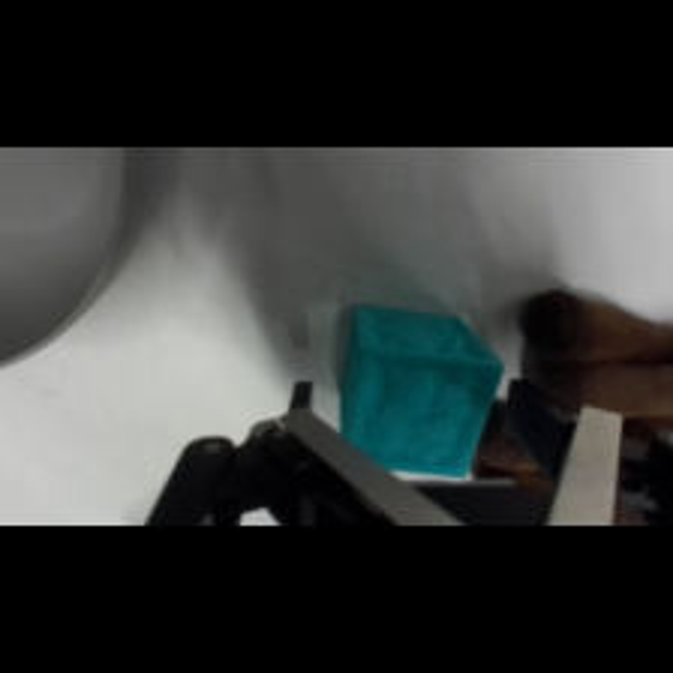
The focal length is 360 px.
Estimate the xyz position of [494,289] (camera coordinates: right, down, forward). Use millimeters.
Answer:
(75, -25, 174)

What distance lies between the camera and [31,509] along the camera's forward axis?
0.225 m

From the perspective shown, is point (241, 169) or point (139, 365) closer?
point (241, 169)

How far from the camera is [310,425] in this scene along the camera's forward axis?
0.103 metres

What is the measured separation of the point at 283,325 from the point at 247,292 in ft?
0.077

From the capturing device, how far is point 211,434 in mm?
205

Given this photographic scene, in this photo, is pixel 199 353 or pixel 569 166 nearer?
pixel 569 166

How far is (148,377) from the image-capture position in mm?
192

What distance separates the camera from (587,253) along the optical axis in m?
0.168

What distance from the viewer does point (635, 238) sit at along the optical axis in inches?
6.49

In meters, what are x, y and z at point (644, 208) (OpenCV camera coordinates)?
(0.135, -0.059, 0.160)

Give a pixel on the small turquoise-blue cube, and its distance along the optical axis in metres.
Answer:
[416, 389], 0.139 metres

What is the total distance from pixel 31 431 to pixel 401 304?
0.709 feet

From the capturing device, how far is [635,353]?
163mm

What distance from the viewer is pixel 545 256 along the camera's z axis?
0.552 ft

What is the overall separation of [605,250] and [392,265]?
0.098m

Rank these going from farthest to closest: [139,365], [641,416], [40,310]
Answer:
[139,365] → [641,416] → [40,310]

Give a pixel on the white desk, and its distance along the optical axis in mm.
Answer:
(226, 362), 189 mm

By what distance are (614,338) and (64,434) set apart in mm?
285
